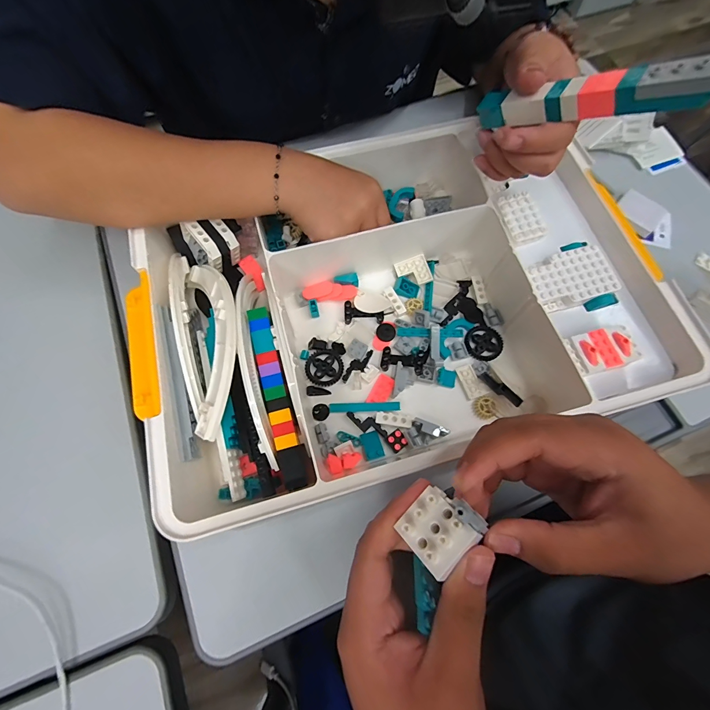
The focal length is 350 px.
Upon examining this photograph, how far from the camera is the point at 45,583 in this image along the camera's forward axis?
0.28 metres

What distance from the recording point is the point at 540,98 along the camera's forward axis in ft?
0.72

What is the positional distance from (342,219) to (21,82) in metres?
0.25

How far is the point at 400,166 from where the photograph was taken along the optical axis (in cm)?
36.3

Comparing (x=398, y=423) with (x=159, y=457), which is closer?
(x=159, y=457)

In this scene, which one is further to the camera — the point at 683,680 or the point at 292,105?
the point at 292,105

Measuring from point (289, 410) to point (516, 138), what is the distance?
24.3 centimetres

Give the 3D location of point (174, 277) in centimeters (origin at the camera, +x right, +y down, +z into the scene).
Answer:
(-15.3, -6.6, 29.9)

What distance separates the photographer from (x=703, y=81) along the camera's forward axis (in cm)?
17.1

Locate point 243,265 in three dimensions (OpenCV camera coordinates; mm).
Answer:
(-115, -92, 360)

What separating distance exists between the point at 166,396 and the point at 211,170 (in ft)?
0.58

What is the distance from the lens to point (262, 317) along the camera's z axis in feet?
0.94

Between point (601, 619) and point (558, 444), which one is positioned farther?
point (601, 619)

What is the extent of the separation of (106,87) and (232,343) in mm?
231

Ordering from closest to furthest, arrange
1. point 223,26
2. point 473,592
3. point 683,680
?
point 473,592
point 683,680
point 223,26

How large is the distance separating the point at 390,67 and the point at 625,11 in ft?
5.77

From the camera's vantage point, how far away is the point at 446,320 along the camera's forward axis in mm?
350

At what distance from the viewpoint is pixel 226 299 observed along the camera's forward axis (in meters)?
0.28

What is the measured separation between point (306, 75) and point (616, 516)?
1.445 feet

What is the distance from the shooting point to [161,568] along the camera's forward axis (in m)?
0.28

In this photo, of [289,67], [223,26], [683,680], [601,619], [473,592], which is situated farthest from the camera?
[289,67]

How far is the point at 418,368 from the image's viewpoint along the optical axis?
12.81 inches

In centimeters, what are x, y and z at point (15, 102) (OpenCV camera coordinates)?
(-24.5, -18.2, 25.4)
